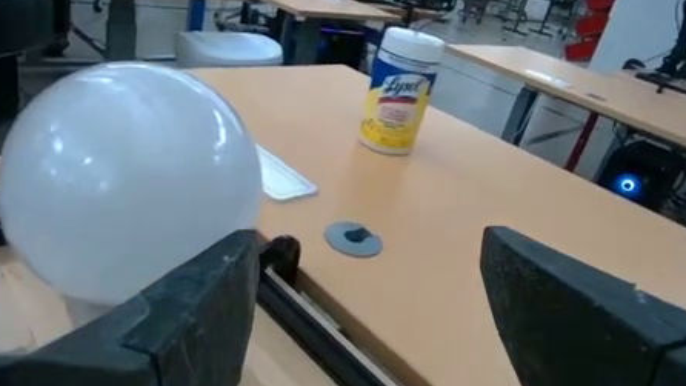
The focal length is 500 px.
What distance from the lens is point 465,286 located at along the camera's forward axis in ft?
1.959

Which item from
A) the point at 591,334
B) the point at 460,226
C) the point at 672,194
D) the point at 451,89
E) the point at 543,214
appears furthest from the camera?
the point at 451,89

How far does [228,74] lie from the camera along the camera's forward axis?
43.98 inches

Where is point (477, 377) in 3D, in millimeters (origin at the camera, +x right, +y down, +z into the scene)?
(124, 170, 473)

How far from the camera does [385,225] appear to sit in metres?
0.681

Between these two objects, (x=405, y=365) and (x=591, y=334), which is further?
(x=405, y=365)

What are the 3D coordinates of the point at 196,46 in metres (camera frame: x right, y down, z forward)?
(-0.553, -0.550, 1.821)

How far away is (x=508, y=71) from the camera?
202.5 cm

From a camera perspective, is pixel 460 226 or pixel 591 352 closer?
pixel 591 352

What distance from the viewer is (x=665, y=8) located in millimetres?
4630

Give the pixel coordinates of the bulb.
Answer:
[129, 182]

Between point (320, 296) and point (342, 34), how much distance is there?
8.577 ft

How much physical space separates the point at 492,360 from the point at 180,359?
19.13 inches

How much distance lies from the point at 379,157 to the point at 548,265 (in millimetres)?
802

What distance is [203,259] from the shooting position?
8.7 cm

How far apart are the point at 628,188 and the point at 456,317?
6.590 ft

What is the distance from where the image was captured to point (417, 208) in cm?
74.3

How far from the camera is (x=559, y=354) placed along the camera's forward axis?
0.080 m
